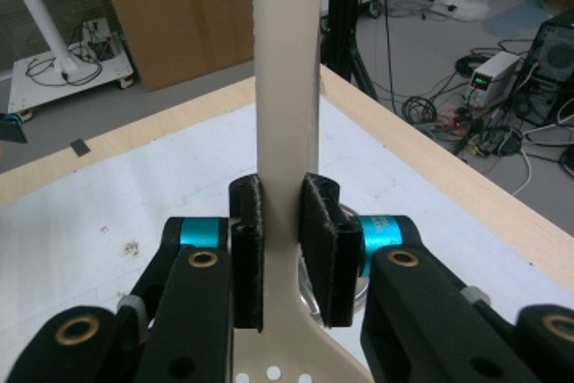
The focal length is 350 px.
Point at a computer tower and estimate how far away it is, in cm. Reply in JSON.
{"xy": [549, 83], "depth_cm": 126.3}
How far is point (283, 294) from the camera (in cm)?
11.5
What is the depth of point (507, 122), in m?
1.35
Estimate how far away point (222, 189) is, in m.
0.44
